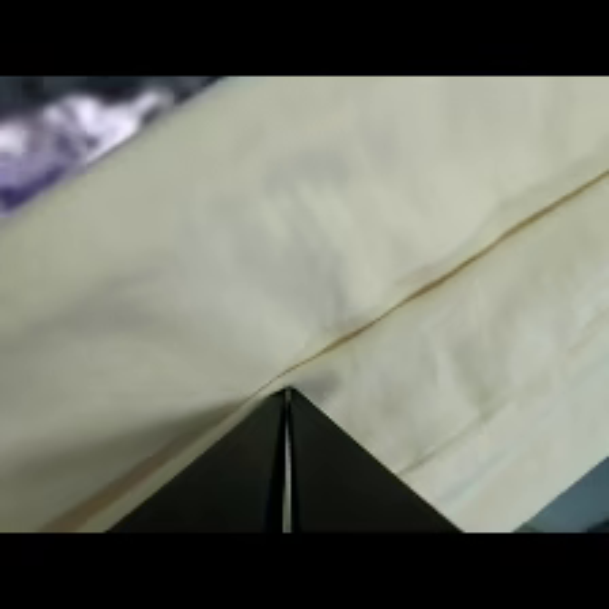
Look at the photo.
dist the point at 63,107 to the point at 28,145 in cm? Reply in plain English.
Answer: Approximately 1.0 cm.
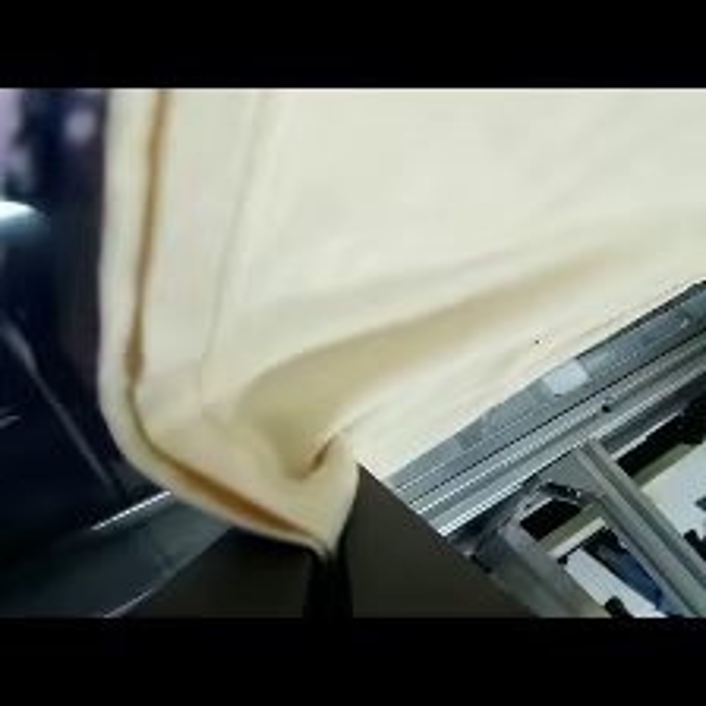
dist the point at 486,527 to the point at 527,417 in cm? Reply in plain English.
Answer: Approximately 11.9 cm.
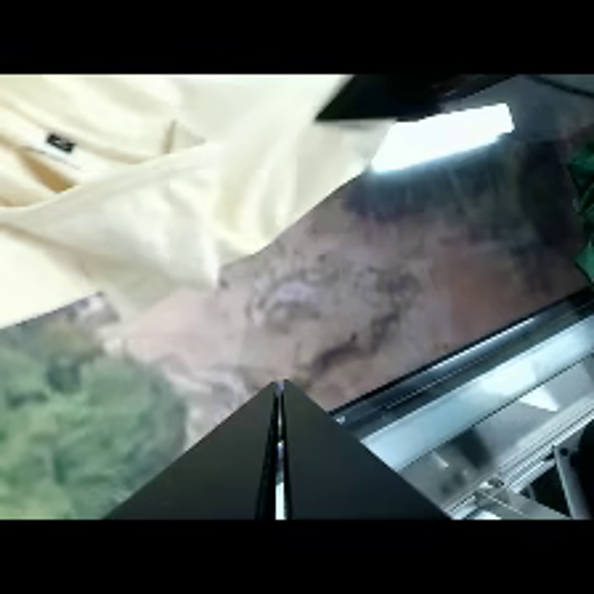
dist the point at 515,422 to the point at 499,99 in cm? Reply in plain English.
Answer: Approximately 34.1 cm.
